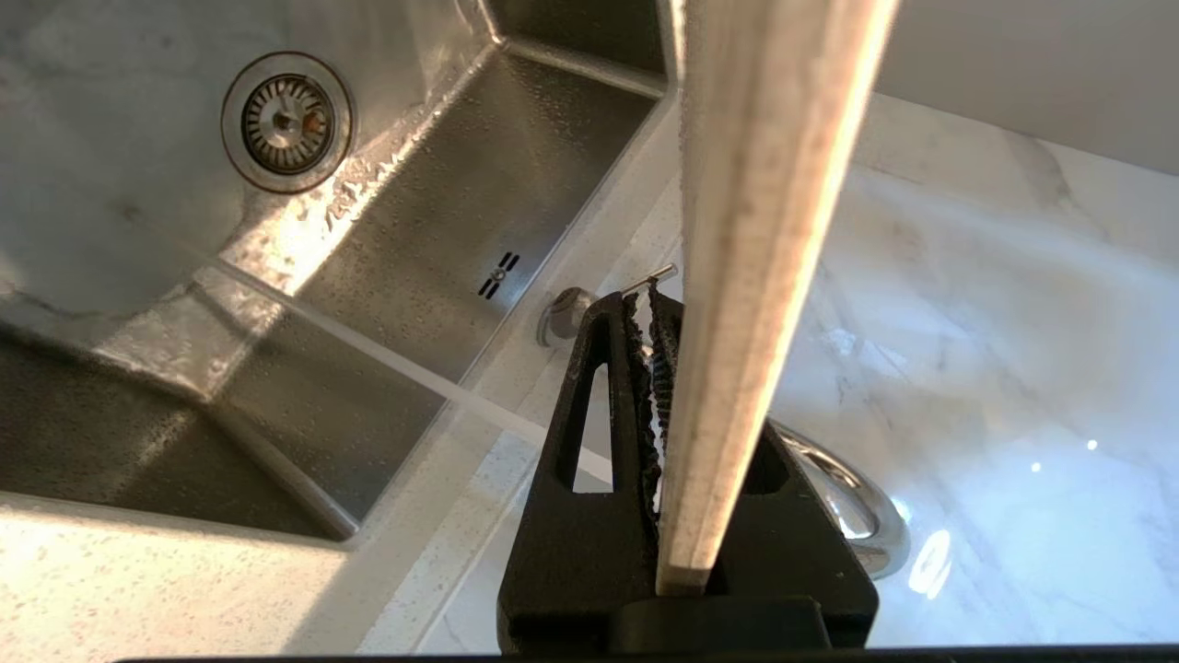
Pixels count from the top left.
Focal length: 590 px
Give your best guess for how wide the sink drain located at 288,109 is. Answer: Around 111 millimetres
